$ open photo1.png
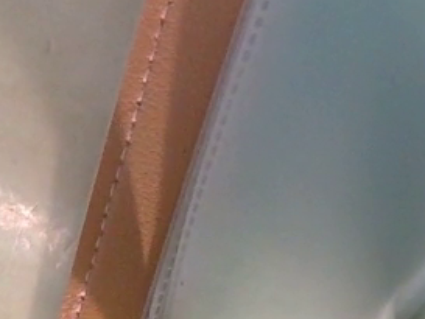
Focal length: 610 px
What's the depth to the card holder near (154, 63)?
Maybe 8.9 centimetres.
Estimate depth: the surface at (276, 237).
Somewhere near 8.6 centimetres.
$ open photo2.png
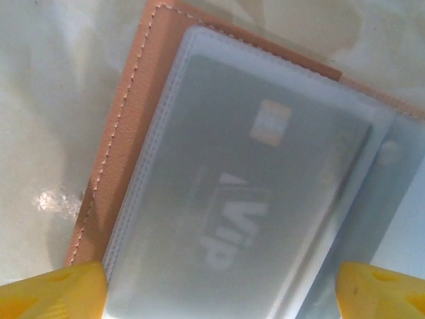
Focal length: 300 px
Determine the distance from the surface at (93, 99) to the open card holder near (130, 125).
That's roughly 1.5 centimetres.
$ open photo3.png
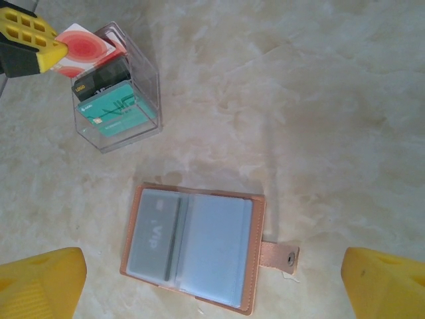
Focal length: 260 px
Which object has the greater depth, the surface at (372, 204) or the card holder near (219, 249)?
That would be the card holder near (219, 249).
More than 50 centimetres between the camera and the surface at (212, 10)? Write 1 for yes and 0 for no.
0
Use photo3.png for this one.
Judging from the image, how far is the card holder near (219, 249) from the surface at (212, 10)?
They're about 30.7 centimetres apart.
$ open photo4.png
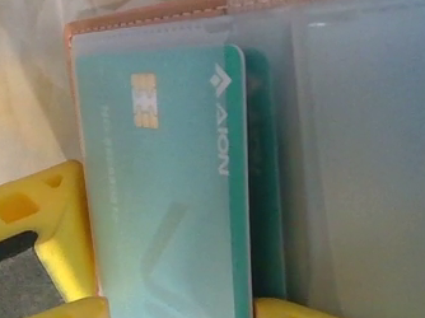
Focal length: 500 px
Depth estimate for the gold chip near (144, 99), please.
I'd say 9.0 centimetres.
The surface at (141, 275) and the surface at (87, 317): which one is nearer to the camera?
Going with the surface at (87, 317).
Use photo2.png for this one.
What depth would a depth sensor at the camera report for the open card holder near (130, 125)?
I'd estimate 9.2 centimetres.
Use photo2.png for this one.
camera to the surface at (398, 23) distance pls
The depth is 8.7 centimetres.
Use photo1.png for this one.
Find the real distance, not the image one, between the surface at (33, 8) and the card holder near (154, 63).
Roughly 2.0 centimetres in a straight line.
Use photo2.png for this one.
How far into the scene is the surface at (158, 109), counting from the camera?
I'd estimate 8.7 centimetres.
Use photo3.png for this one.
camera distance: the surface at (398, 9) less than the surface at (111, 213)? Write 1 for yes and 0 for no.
1
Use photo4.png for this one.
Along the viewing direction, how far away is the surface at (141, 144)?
9.3 centimetres or so.
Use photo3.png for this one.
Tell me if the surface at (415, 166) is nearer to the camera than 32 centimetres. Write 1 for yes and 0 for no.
1
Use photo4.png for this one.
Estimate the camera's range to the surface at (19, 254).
It's about 10.2 centimetres away.
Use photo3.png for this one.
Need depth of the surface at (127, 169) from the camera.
34.2 centimetres or so.
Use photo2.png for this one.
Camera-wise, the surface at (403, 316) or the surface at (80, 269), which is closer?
The surface at (403, 316), it seems.
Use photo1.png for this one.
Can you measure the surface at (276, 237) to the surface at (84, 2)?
~4.4 centimetres
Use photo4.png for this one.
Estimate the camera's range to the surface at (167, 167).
Roughly 8.9 centimetres from the viewpoint.
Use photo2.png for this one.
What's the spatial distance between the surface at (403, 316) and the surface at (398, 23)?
Close to 7.9 centimetres.
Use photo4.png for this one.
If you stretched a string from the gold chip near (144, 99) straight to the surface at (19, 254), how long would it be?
Straight line: 4.3 centimetres.
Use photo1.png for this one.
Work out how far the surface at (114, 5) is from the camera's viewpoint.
8.9 centimetres or so.
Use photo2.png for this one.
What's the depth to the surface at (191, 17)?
Looks like 8.7 centimetres.
